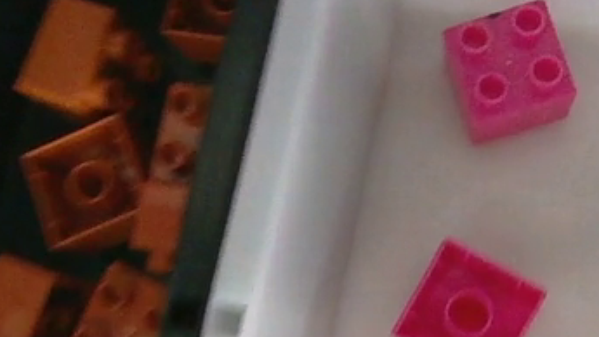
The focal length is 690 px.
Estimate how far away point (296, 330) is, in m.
0.168
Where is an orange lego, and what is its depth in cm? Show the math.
Location: (84, 176)
Edges: (71, 133), (108, 245)
Apparent span = sqrt((108 - 71)^2 + (245 - 133)^2) = 118 px
Physical span: about 3.6 cm
Depth = focal length * physical span / apparent span = 690 * 3.6 / 118 = 21.1 cm
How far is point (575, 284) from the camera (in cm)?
20.6
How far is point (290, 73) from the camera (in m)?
0.144
